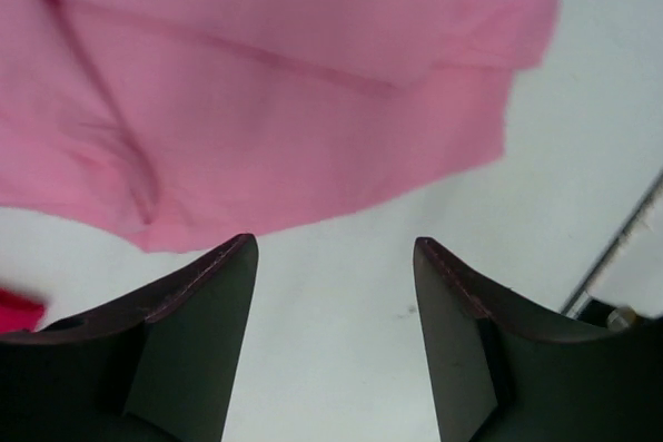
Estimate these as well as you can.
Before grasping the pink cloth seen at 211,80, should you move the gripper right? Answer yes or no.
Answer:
no
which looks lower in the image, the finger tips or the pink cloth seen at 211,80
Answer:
the finger tips
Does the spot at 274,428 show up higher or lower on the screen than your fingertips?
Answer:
lower
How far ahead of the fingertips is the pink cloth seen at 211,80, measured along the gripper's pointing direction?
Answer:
about 5.2in
